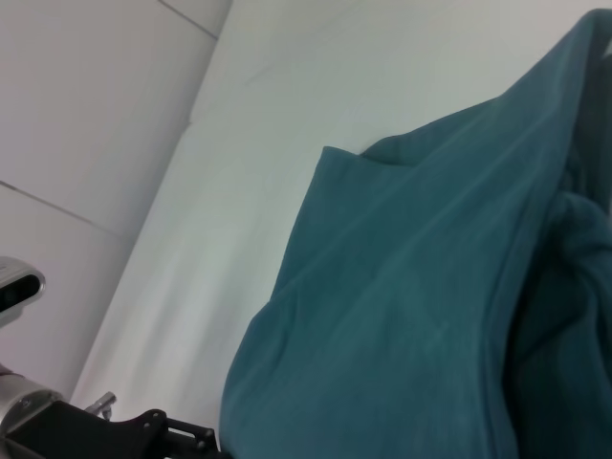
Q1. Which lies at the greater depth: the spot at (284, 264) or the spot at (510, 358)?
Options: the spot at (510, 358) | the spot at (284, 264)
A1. the spot at (284, 264)

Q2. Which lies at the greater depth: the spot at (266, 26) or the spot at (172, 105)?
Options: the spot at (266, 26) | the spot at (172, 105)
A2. the spot at (172, 105)

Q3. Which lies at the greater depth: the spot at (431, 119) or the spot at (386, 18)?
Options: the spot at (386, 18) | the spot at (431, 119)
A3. the spot at (386, 18)

